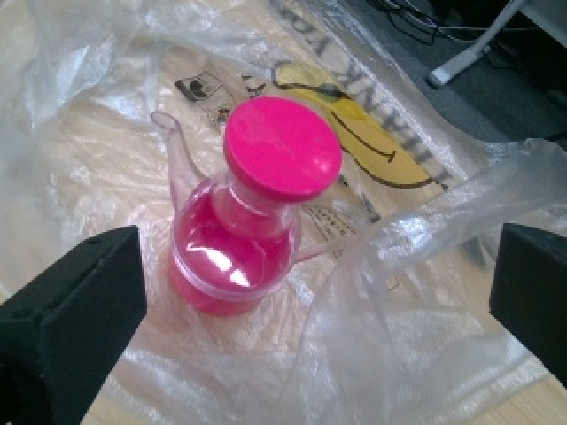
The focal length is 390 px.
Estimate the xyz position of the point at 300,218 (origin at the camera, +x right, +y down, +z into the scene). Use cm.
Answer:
(1.1, 0.4, 25.5)

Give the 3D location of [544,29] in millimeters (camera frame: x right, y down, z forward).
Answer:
(1013, -712, 1489)

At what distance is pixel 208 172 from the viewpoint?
0.833 ft

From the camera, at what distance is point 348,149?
0.280 metres

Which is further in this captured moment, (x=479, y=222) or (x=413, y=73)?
(x=413, y=73)

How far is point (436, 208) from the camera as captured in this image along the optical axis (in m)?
0.171

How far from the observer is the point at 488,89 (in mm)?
1624

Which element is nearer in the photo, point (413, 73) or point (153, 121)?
point (153, 121)

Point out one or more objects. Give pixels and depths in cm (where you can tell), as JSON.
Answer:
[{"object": "pink cap", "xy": [282, 147], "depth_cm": 13.2}, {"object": "clear plastic bag", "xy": [401, 293]}, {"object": "pink bottle", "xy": [248, 220], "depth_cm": 14.8}]

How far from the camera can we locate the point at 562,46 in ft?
5.391

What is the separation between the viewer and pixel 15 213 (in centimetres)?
19.5

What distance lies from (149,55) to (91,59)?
2.01 inches

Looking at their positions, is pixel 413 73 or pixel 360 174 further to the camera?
pixel 413 73

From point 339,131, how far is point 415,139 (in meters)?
0.071

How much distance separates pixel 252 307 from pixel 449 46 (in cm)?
183.1

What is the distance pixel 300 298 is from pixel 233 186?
0.117 meters

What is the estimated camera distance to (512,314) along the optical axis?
85mm

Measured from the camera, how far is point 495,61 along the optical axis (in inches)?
69.26
